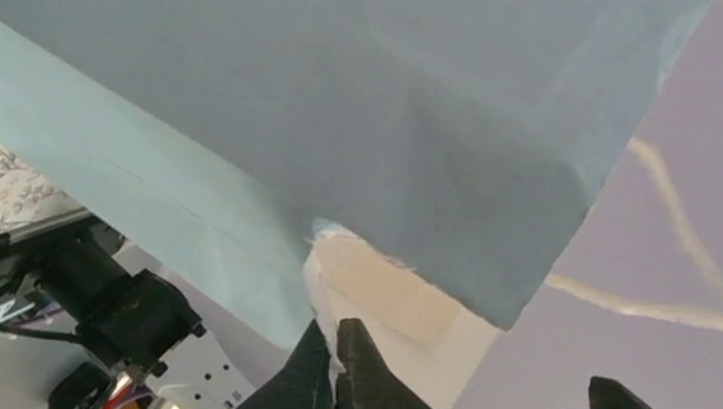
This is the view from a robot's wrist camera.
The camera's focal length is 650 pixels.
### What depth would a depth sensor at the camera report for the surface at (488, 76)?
12.6 centimetres

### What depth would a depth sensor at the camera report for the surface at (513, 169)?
12.3 centimetres

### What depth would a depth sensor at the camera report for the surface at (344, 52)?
13.1 centimetres

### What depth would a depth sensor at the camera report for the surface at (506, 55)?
12.6 centimetres

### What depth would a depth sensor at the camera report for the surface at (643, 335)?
73.3 centimetres

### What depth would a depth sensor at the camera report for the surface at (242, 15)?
13.6 centimetres

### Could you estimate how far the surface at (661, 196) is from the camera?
70.2 centimetres

